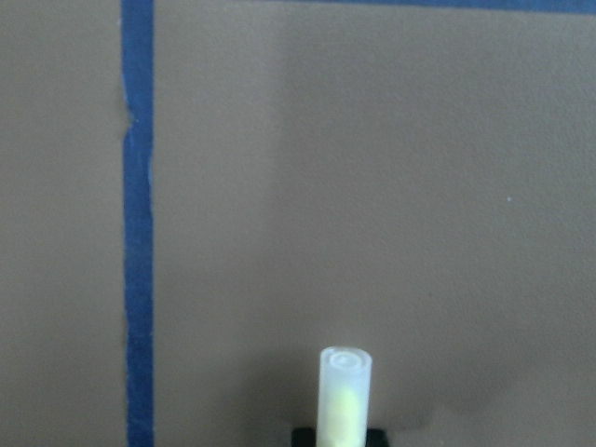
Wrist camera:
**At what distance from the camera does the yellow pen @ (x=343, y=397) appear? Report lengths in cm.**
13.4 centimeters

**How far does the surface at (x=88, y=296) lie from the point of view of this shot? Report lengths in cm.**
14.8 centimeters

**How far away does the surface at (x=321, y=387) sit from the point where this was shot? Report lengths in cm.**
13.8 centimeters

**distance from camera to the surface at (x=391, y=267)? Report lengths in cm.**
13.9 centimeters

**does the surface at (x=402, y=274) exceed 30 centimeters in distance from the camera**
nope

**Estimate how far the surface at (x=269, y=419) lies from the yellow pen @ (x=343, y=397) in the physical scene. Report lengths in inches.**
1.3 inches

